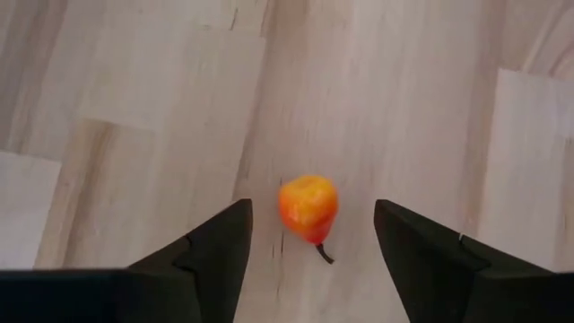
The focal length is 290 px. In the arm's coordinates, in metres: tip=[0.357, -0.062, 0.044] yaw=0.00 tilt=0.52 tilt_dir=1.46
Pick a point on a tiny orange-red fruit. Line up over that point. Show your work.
Tiny orange-red fruit: pixel (308, 194)
Spot straight below the gripper: (308, 214)
Gap right in the image ≈ -0.001 m
Gap up in the image ≈ 0.009 m
Image right, in the arm's axes = (cos(yaw), sin(yaw)) = (cos(0.00), sin(0.00)) = (1.000, 0.000)
Image up, in the arm's axes = (-sin(yaw), cos(yaw)) = (0.000, 1.000)
Move = gap right * image right + gap up * image up = -0.001 * (1.000, 0.000) + 0.009 * (0.000, 1.000) = (-0.001, 0.009) m
Target = tip + move = (0.357, -0.062) + (-0.001, 0.009) = (0.356, -0.053) m
Distance to move = sqrt((-0.001)^2 + 0.009^2) = 0.009 m
Lined up before moving (within 0.02 m)? 0.009 < 0.02, so yes
